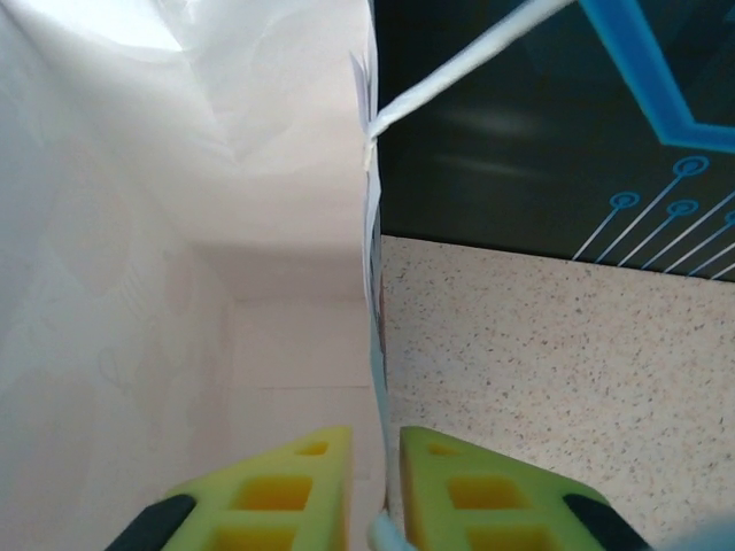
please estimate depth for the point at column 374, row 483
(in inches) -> Estimated at 12.0 inches.
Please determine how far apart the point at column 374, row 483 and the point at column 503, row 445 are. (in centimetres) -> Close to 9.4 centimetres.
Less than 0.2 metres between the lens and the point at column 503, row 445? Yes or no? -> No.
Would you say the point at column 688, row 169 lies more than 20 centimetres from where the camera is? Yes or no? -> Yes.
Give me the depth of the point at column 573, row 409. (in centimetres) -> It's roughly 32.6 centimetres from the lens.
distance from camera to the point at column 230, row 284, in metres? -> That's 0.319 metres.
